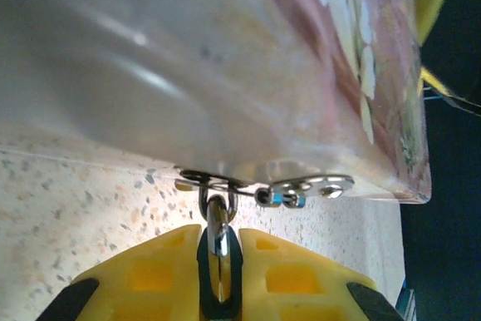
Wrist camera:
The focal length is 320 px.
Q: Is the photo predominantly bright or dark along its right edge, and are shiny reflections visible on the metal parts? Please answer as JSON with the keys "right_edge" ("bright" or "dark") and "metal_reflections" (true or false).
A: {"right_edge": "dark", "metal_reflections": true}
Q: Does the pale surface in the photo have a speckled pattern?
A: Yes, the pale surface is covered with small speckles.
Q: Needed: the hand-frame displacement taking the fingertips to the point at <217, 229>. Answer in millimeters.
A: 1 left; 21 up; 15 back
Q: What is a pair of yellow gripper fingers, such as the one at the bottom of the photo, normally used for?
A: Gripper fingers are normally used for grasping and holding objects.
